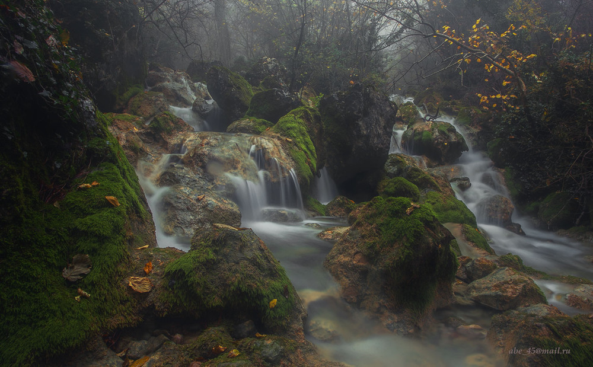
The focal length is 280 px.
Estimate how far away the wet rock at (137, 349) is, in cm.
225.8
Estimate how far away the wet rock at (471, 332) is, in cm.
343.2
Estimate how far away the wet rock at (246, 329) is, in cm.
265.5
